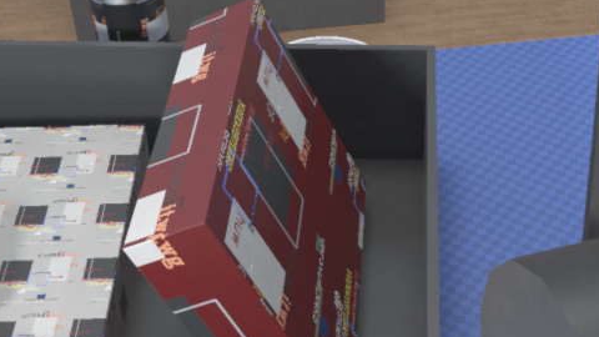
depth to the box at (255, 216): 27.9 in
depth to pixel (431, 276): 28.3 in
depth to pixel (393, 129): 38.9 in
depth to pixel (3, 61): 38.6 in
